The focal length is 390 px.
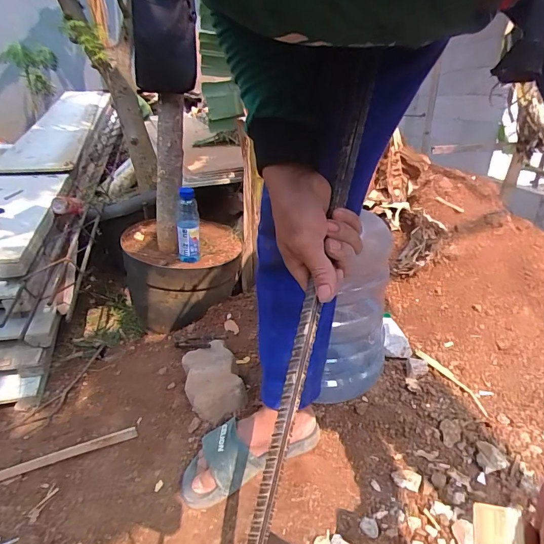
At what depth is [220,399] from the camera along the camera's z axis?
30.93 inches

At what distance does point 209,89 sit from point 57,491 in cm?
177.5

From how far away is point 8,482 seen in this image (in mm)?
791

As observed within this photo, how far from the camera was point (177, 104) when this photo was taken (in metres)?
1.07

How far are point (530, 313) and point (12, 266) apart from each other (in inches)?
52.23

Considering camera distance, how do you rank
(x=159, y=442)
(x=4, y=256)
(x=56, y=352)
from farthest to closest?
(x=56, y=352)
(x=4, y=256)
(x=159, y=442)

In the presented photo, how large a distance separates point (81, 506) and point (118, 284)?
3.116 feet

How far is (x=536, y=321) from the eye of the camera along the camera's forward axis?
1026 mm

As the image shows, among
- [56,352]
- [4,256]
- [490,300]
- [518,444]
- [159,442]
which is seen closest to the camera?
[518,444]

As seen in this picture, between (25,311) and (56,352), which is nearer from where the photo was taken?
(25,311)

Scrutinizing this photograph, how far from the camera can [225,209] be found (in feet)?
5.99

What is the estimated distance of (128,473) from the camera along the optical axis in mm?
751

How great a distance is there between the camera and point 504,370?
88.0cm

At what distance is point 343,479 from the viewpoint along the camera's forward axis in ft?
2.17

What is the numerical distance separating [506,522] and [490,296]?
0.90 meters

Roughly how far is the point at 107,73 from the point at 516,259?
1465 mm

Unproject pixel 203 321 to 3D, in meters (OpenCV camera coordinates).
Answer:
(-0.206, 0.148, 1.167)

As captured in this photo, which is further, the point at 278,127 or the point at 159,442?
the point at 159,442

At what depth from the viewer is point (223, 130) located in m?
1.86

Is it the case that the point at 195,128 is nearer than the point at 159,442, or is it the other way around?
the point at 159,442

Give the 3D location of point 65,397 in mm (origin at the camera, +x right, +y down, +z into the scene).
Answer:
(-532, 323, 1000)

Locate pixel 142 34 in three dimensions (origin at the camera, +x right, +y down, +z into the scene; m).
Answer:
(-0.320, -0.584, 0.957)

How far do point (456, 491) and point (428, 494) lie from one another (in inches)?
1.83
